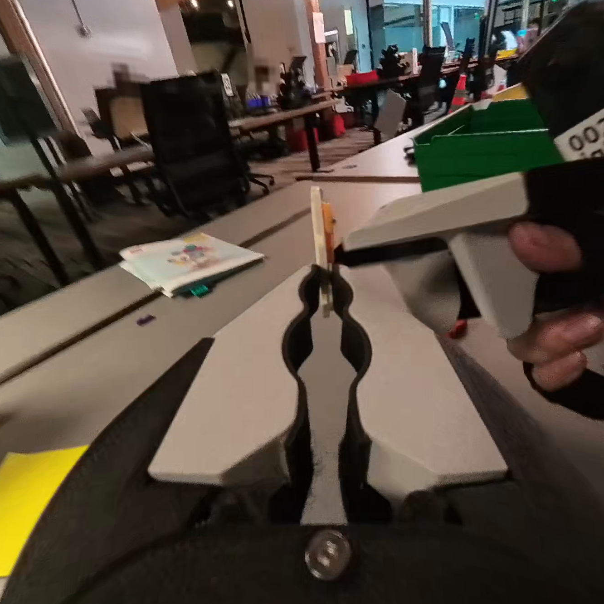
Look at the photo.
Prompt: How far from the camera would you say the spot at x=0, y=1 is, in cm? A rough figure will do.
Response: About 378 cm.

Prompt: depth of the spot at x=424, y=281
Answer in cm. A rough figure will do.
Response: That's 18 cm.

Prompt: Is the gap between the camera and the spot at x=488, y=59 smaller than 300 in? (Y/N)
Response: Y.

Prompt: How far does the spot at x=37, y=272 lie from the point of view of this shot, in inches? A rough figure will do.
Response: Estimated at 114 in.

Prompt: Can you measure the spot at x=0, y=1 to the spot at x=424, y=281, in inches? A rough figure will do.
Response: 214 in

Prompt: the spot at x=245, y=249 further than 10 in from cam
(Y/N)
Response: Y.

